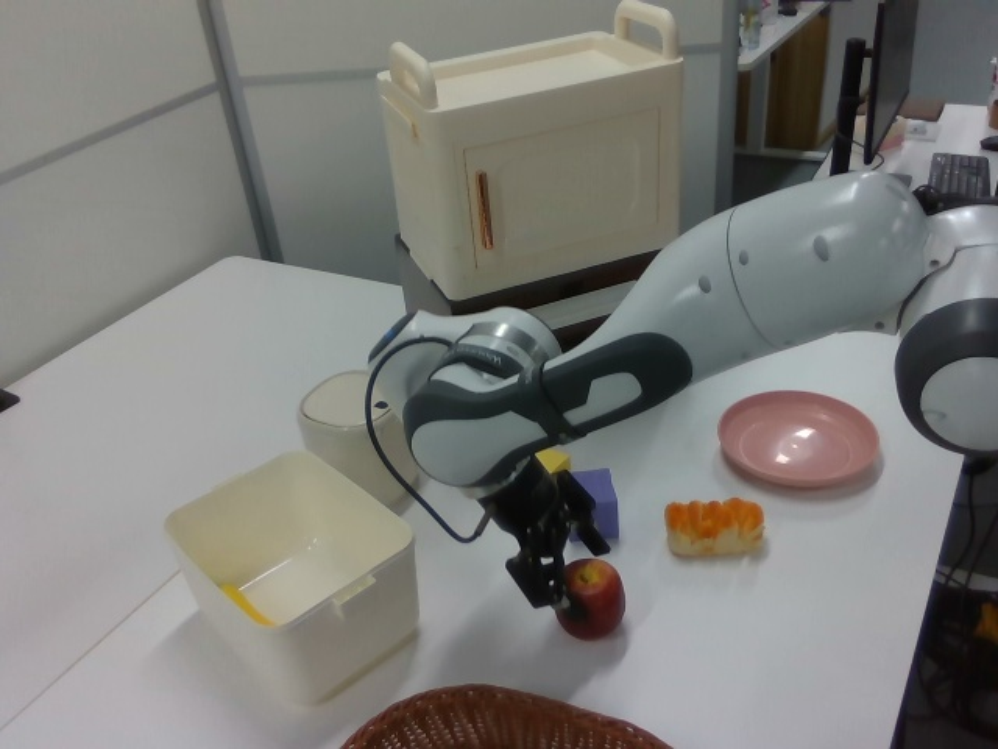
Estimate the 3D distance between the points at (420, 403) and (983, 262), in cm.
41.3
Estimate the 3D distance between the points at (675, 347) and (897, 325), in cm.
15.6
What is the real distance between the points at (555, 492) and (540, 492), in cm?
2.2
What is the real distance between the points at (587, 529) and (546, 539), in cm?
8.5
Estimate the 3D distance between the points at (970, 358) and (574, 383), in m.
0.26
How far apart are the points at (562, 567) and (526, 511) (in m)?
0.07
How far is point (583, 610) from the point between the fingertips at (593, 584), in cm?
4.9
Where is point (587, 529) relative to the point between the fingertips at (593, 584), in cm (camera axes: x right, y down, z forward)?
-0.5, -5.4, 1.8
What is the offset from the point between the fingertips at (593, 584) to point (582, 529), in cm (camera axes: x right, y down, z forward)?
-1.0, -5.4, 2.1
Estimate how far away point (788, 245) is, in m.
0.62
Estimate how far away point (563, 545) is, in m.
0.96
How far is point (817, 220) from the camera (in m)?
0.62
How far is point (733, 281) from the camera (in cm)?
65.1
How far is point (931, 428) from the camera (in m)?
0.59
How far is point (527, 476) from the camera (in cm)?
91.7
